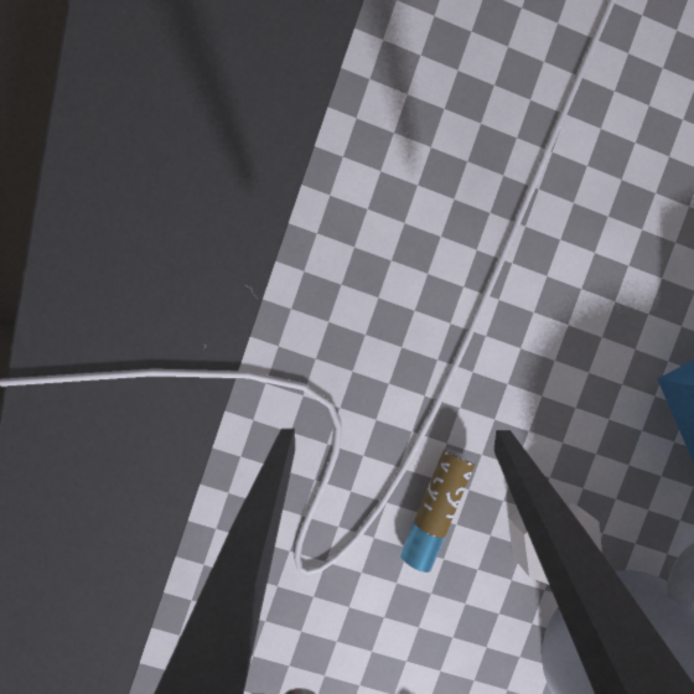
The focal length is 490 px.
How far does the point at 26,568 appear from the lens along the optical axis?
0.204 m

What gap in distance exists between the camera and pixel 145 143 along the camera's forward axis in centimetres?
19.5

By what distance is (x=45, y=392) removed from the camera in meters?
0.199

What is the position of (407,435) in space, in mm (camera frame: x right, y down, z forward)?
(26, 38, 211)

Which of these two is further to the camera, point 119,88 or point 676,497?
point 676,497

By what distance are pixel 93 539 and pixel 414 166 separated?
0.206 m

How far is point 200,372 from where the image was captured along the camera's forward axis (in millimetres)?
200

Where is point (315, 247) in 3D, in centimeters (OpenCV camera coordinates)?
(-1.3, -4.1, 20.3)

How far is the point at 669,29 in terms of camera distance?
207 mm

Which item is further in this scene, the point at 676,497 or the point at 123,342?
the point at 676,497

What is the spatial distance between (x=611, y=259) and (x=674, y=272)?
30 mm

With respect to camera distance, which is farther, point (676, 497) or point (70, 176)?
point (676, 497)

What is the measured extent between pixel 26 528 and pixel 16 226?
0.461 m

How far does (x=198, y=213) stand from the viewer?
0.199 m

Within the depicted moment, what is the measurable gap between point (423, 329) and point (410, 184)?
0.200ft

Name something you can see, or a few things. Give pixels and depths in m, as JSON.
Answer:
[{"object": "battery", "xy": [436, 509], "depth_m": 0.200}]

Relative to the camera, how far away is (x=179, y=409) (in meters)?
0.204

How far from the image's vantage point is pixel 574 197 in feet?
0.685
